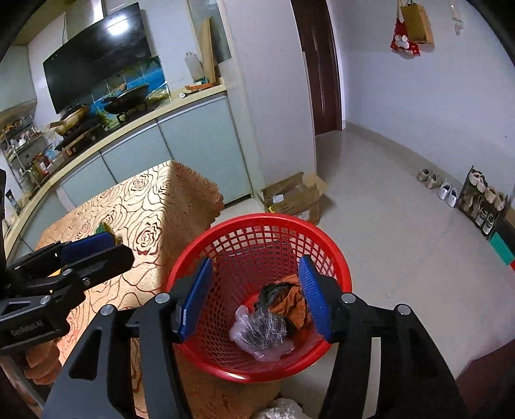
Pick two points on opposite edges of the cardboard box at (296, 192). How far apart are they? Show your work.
True span: about 26.4 cm
Edges: (269, 185), (319, 199)
Span in pixels = sqrt((319 - 269)^2 + (199 - 185)^2) = 52 px
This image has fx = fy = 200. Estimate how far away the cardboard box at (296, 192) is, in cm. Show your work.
Distance from the camera = focal length * true span / span in pixels = 200 * 26.4 / 52 = 101.5 cm
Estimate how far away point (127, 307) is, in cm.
18.8
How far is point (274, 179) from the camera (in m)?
1.016
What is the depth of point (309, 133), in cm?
92.1
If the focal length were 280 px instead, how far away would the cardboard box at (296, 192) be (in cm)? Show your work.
Distance from the camera = focal length * true span / span in pixels = 280 * 26.4 / 52 = 142.2 cm
